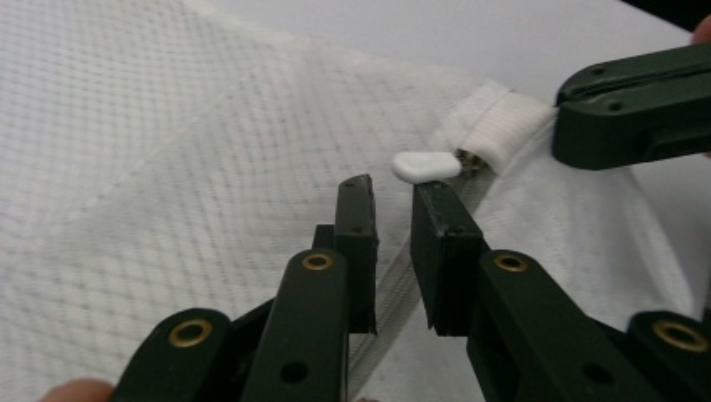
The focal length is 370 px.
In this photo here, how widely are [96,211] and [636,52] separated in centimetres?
35.4

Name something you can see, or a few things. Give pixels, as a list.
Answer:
- white mesh bag [170, 151]

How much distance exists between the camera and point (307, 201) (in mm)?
165

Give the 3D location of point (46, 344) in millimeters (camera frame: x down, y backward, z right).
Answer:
(49, -124, -106)

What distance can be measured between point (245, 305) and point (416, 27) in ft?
0.685

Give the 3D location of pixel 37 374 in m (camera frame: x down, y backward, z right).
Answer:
(0.057, -0.120, -0.105)

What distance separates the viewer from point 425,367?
5.50 inches

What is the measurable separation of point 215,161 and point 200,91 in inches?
1.85

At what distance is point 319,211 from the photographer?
0.536 feet

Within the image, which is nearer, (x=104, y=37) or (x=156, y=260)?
(x=156, y=260)

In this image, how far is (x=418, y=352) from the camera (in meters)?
0.142

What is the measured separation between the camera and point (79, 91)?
180mm

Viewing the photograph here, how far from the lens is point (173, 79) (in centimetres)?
19.3

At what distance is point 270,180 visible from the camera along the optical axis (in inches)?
6.67

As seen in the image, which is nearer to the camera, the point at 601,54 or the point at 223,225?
the point at 223,225

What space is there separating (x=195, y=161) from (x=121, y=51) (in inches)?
3.44

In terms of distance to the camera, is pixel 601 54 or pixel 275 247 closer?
pixel 275 247

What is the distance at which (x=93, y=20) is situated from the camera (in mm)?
205
